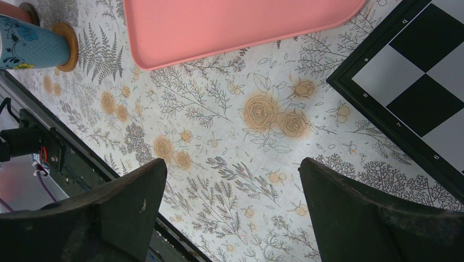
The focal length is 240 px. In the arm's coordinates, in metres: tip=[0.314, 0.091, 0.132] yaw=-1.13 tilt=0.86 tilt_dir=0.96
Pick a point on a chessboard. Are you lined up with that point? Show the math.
Chessboard: at (427, 82)
Going straight down, the gripper lands at: (292, 134)
Gap right in the image ≈ 0.109 m
Gap up in the image ≈ 0.050 m
Image right, in the arm's axes = (cos(yaw), sin(yaw)) = (cos(-1.13), sin(-1.13)) = (0.427, -0.904)
Image up, in the arm's axes = (-sin(yaw), cos(yaw)) = (0.904, 0.427)
Move = gap right × image right + gap up × image up = 0.109 × (0.427, -0.904) + 0.050 × (0.904, 0.427) = (0.092, -0.077) m
Target = tip + move = (0.314, 0.091) + (0.092, -0.077) = (0.406, 0.014) m
Distance to move = √(0.092² + (-0.077)²) = 0.120 m
Lined up (within 0.02 m)? 0.120 ≥ 0.02, so no
